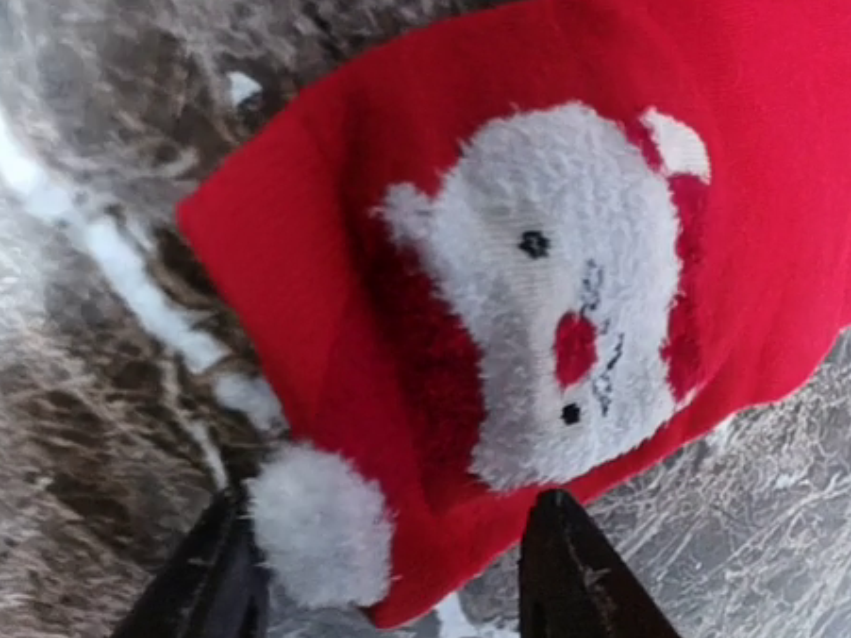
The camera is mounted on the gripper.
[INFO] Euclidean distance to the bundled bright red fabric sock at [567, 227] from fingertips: 4 cm.
